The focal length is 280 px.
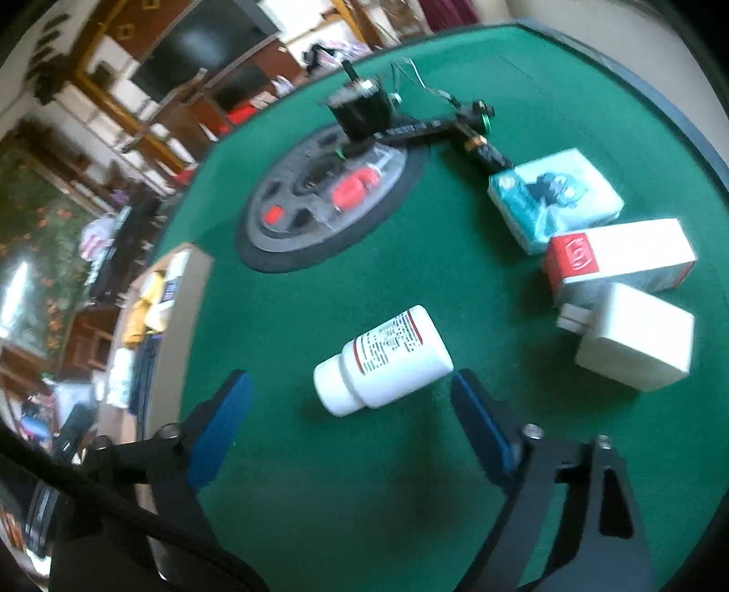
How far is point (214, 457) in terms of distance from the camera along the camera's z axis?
2.94 inches

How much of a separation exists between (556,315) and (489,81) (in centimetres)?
28.9

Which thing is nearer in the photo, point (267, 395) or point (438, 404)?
point (438, 404)

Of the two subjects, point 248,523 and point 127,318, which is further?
point 127,318

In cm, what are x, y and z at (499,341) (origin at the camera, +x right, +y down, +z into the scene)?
(7.6, 2.1, 12.9)

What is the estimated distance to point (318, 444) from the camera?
15.1 centimetres

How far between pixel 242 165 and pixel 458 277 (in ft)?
1.36

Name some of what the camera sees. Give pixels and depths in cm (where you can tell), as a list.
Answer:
- round grey dial (328,200): 24.4 cm
- black motor (362,107): 21.9 cm
- red-white box (620,257)
- green table (318,478): 14.1 cm
- white box (635,336)
- teal tissue pack (553,198): 11.4 cm

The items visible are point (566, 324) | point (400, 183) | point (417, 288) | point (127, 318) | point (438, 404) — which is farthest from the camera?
point (127, 318)

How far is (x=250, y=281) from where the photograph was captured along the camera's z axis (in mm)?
249

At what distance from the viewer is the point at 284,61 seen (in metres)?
1.46

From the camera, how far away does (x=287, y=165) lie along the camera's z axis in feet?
1.06

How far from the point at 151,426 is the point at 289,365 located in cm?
16.0

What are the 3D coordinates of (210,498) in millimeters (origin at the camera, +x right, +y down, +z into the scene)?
(-115, 164, 168)

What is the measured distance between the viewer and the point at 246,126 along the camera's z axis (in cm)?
54.9

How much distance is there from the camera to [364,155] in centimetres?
22.5

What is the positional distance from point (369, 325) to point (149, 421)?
221 mm

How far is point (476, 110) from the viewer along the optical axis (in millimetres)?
189
